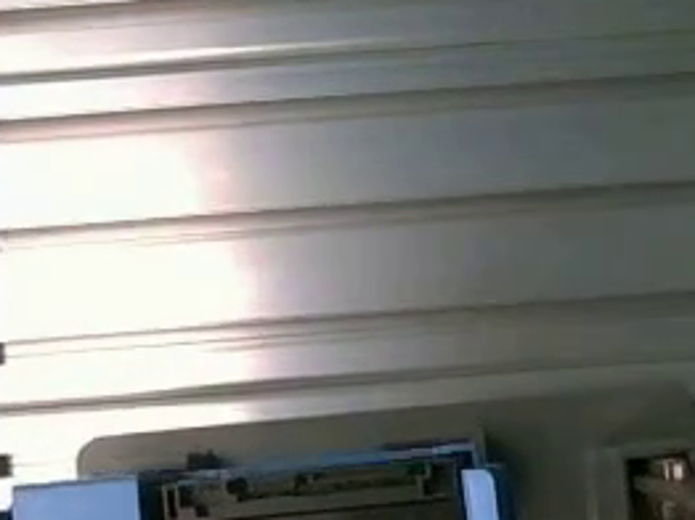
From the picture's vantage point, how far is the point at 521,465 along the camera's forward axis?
1.163 feet

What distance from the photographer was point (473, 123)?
384 mm

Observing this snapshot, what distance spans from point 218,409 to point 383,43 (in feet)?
0.474

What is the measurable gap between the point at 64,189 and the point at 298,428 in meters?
0.120

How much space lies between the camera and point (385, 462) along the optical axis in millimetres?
216

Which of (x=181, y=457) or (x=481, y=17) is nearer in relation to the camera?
(x=181, y=457)

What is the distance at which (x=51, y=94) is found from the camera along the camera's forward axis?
0.397 metres

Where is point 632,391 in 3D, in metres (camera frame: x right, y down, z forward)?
(0.100, 0.046, 0.359)

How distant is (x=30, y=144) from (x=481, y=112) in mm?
162

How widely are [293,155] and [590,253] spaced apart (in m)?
0.112

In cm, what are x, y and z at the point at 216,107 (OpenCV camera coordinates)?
(-4.6, -5.3, 39.3)

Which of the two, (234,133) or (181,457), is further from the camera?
(234,133)

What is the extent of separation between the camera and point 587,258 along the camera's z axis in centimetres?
37.3

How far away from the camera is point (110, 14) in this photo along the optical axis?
1.317 ft

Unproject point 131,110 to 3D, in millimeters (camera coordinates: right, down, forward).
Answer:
(-77, -52, 394)

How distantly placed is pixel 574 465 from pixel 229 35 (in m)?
0.197

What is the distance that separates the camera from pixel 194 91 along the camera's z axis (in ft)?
1.289

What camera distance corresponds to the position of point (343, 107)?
38.9 centimetres

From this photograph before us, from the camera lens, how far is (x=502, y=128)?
15.09 inches

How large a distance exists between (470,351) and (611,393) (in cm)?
5.2
